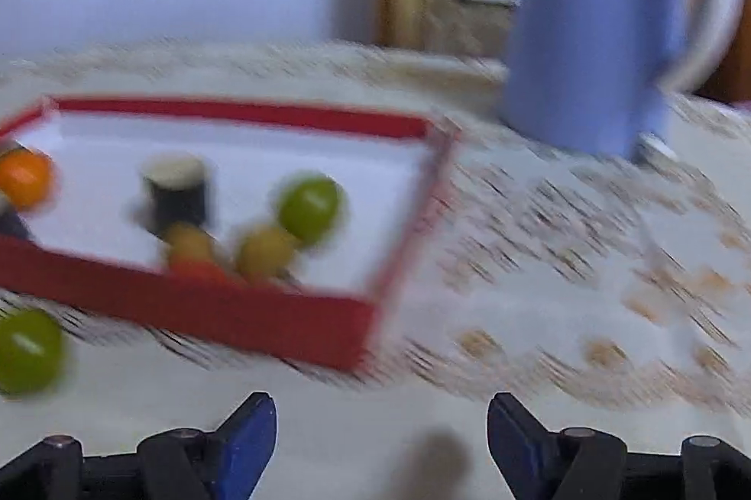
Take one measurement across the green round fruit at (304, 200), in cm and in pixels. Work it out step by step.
Real size ≈ 3.0 cm
Opposite edges: (289, 184), (334, 232)
Apparent size = √((334 - 289)² + (232 - 184)²) = 66 px
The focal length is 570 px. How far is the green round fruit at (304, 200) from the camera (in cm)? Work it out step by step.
Depth = focal length × real size / apparent size = 570 × 3.0 / 66 = 25.9 cm
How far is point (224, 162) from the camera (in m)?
0.352
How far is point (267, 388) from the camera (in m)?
0.197
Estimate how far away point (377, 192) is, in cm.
32.3
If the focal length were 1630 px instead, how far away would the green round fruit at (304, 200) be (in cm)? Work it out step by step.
Depth = focal length × real size / apparent size = 1630 × 3.0 / 66 = 74.1 cm
